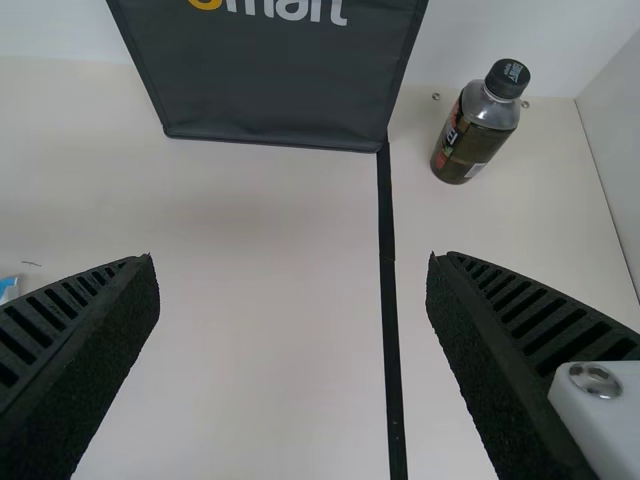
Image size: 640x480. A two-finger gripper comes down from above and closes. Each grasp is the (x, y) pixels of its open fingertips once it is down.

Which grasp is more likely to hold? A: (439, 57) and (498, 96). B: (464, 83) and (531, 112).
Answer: B

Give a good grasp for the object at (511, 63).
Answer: [[461, 80], [534, 113]]

